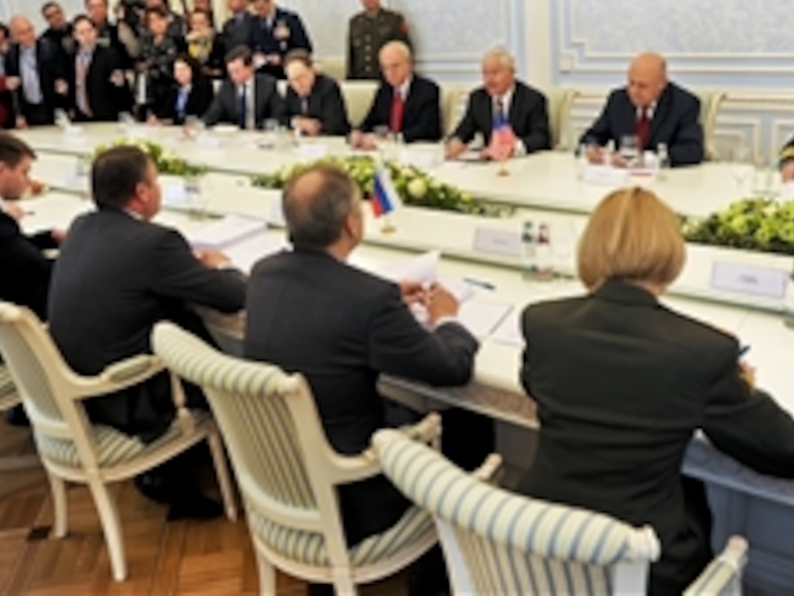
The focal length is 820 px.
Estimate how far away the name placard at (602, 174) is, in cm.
298.3
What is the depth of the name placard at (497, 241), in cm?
230.7
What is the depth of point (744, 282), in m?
1.884
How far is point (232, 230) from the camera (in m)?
2.764
